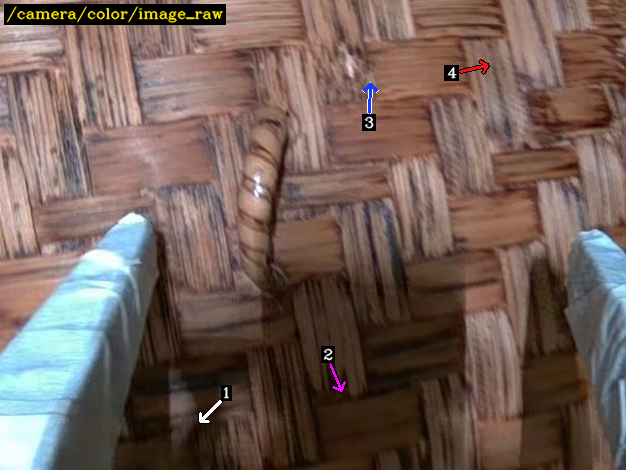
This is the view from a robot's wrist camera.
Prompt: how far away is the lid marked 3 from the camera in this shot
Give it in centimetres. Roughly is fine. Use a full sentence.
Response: The lid marked 3 lies at roughly 15 centimeters from the camera.

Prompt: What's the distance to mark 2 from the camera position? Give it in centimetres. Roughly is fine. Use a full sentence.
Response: The distance between the lens and mark 2 is 14 centimeters.

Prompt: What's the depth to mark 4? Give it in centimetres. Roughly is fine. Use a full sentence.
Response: The picture puts mark 4 at a depth of 15 centimeters.

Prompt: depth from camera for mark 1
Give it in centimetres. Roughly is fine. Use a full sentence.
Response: From the viewpoint of this photo, mark 1 is 13 centimeters away.

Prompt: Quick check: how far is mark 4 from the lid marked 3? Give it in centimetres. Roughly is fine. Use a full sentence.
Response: In the real scene, mark 4 and the lid marked 3 are separated by 3 centimeters, point to point.

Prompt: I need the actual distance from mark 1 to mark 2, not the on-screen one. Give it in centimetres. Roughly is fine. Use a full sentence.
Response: The Euclidean distance from mark 1 to mark 2 measures 3 centimeters.

